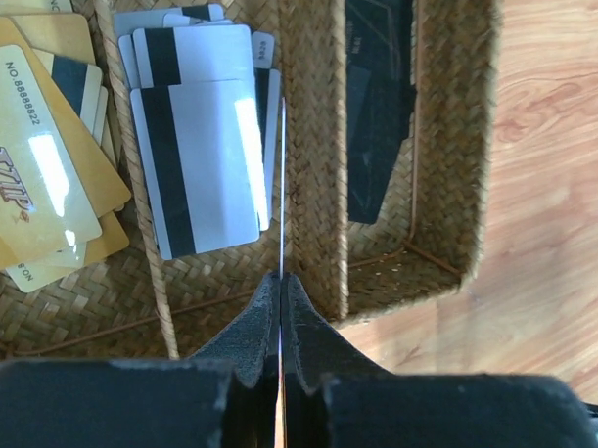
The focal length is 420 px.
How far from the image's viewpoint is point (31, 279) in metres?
0.19

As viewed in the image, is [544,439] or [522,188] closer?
[544,439]

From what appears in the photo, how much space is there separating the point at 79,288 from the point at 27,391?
20.3cm

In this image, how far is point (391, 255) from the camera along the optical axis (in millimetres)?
277

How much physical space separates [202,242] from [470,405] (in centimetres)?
20.0

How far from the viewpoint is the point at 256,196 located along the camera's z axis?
8.87 inches

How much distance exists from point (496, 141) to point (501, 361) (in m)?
0.21

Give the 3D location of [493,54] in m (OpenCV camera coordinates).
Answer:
(0.091, -0.079, 0.201)

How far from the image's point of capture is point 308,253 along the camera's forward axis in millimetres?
231

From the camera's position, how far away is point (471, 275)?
0.24m

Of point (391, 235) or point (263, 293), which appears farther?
point (391, 235)

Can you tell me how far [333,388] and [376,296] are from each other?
20.3 centimetres

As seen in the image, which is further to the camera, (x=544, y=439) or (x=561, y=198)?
(x=561, y=198)

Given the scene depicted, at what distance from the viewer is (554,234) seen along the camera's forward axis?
14.18 inches

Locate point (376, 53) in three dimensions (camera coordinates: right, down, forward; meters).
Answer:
(0.042, -0.093, 0.233)

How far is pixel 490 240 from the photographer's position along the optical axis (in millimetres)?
331

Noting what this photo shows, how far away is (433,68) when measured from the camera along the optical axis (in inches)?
9.38
